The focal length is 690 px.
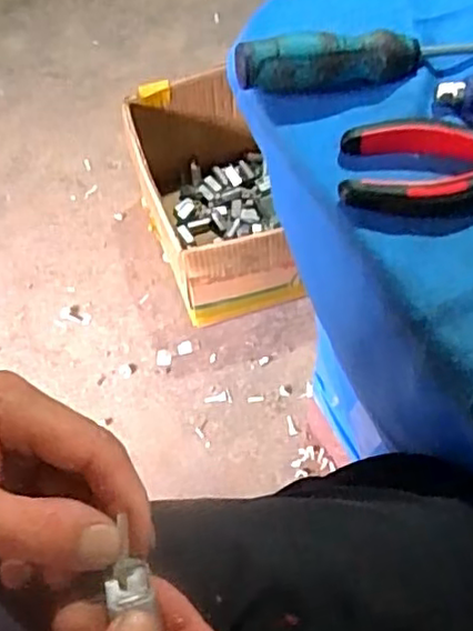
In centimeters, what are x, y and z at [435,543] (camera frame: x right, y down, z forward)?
(9.5, 10.9, 31.7)

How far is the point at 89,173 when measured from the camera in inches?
48.03

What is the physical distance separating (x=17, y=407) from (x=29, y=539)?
5.0 cm

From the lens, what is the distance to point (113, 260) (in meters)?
1.138

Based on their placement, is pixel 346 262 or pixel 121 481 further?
pixel 346 262

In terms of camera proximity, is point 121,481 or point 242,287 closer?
point 121,481

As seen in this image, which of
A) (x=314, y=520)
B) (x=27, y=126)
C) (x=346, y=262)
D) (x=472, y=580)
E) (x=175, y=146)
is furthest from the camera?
(x=27, y=126)

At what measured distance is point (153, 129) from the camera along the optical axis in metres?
1.110

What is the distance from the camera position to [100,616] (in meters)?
0.268

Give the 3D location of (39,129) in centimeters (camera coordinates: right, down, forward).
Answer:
(-35.1, -33.1, 128.0)

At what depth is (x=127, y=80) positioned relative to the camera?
1335 mm

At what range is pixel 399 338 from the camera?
0.361 meters

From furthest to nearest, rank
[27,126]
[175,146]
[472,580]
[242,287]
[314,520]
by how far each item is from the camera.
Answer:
[27,126], [175,146], [242,287], [314,520], [472,580]

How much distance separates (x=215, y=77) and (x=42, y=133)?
38.2 cm

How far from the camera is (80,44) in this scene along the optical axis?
4.530 feet

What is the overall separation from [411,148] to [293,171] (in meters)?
0.068

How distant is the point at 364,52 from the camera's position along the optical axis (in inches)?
15.71

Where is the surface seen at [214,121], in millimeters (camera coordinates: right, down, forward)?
(-33, -306, 1118)

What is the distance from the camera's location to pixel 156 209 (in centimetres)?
96.6

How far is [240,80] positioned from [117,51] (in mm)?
1054

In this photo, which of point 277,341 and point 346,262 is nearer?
point 346,262

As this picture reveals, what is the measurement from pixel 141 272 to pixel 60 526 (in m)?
0.884

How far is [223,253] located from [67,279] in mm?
338
